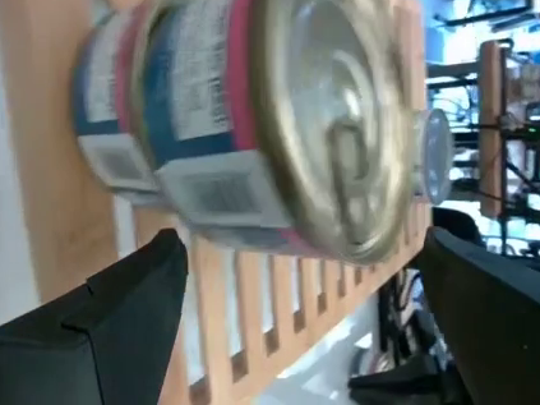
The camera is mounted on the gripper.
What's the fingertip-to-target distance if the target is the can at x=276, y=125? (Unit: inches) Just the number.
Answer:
1.5
